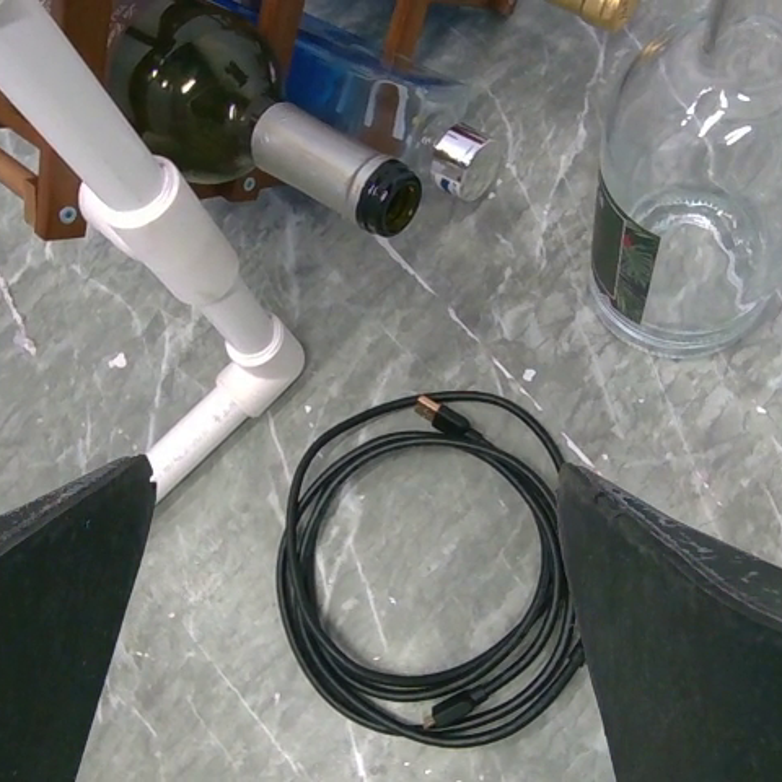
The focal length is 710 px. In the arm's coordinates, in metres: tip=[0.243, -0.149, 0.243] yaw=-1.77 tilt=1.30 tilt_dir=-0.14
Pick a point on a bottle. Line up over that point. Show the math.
Bottle: pixel (735, 101)
Where the gripper would land: (463, 605)
Offset right in the picture ≈ 0.118 m
Offset up in the picture ≈ 0.147 m
Picture right, in the arm's axes = (cos(yaw), sin(yaw)) = (cos(-1.77), sin(-1.77)) = (-0.198, -0.980)
Picture up, in the arm's axes = (-sin(yaw), cos(yaw)) = (0.980, -0.198)
Move = offset right × picture right + offset up × picture up = 0.118 × (-0.198, -0.980) + 0.147 × (0.980, -0.198) = (0.121, -0.145) m
Goal = tip + move = (0.243, -0.149) + (0.121, -0.145) = (0.364, -0.294) m
Length of the move = √(0.121² + (-0.145)²) = 0.189 m
Lined up already (within 0.02 m)? 0.189 ≥ 0.02, so no
